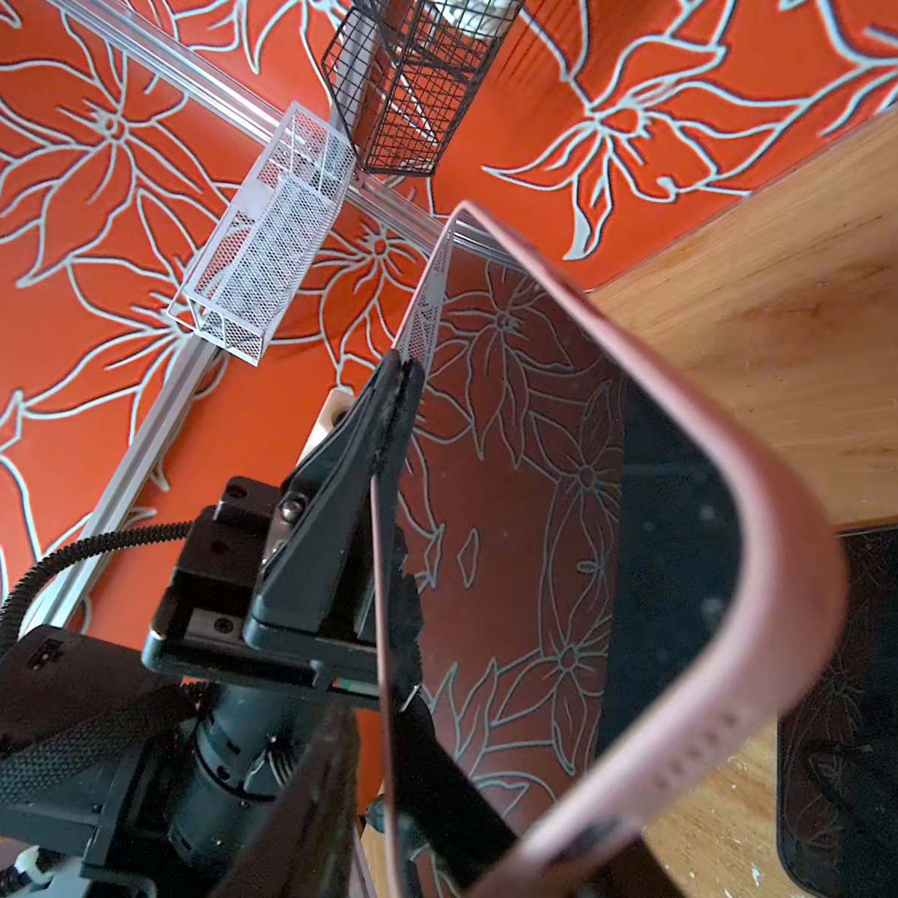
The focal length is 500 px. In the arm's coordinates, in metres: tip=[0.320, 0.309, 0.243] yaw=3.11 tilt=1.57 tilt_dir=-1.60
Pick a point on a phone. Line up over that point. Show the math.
Phone: at (883, 812)
Spot straight below the gripper: right of the image
Offset right in the image ≈ -0.023 m
Offset up in the image ≈ 0.059 m
Image right, in the arm's axes = (cos(yaw), sin(yaw)) = (cos(3.11), sin(3.11)) = (-1.000, 0.032)
Image up, in the arm's axes = (-sin(yaw), cos(yaw)) = (-0.032, -1.000)
Move = offset right × image right + offset up × image up = -0.023 × (-1.000, 0.032) + 0.059 × (-0.032, -1.000) = (0.021, -0.060) m
Goal = tip + move = (0.320, 0.309) + (0.021, -0.060) = (0.341, 0.249) m
Length of the move = √(0.021² + (-0.060)²) = 0.064 m
Lined up to begin with (within 0.02 m)? 0.064 ≥ 0.02, so no
